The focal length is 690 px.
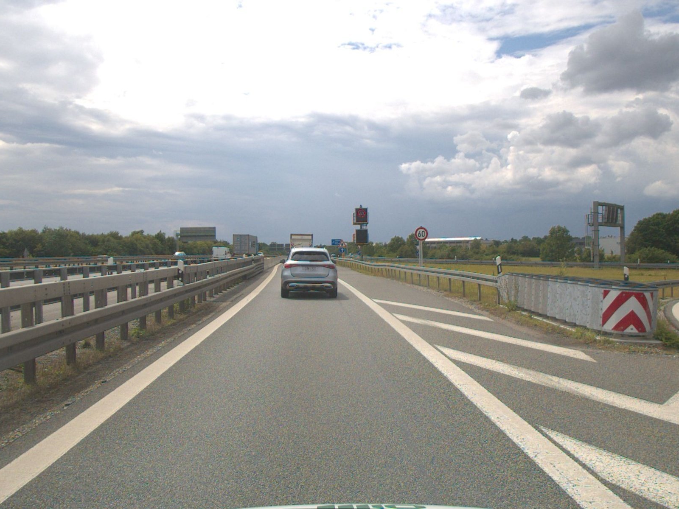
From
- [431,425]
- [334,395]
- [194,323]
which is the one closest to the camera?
[431,425]

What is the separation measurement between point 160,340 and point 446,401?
6695 millimetres

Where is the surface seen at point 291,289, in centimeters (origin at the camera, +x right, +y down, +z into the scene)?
(-149, 106, 2147)

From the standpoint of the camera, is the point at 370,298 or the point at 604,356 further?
the point at 370,298

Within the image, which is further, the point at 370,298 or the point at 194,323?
the point at 370,298

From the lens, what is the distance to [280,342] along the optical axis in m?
11.9

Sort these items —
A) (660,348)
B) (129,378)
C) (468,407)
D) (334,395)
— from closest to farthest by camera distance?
(468,407)
(334,395)
(129,378)
(660,348)

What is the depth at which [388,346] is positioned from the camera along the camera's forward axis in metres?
11.3

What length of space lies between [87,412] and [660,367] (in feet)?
24.5

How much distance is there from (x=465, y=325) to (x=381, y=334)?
2.47 m

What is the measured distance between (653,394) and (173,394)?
5.29 m

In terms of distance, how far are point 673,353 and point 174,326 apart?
9.64m

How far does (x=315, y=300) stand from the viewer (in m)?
22.8

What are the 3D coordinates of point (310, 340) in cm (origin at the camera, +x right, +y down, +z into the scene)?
(-52, 143, 1197)

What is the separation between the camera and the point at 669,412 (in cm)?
703

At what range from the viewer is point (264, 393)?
7572 mm

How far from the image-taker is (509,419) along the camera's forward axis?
6.42 m

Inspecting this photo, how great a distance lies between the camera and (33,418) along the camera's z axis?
654cm

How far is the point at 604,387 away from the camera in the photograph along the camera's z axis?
8.02 metres

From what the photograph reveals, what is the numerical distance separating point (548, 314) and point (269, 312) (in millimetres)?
6865

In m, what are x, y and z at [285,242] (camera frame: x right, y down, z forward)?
(-5.25, -1.06, 66.49)

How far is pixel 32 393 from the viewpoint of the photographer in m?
7.50

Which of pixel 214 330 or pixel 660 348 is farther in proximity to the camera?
pixel 214 330
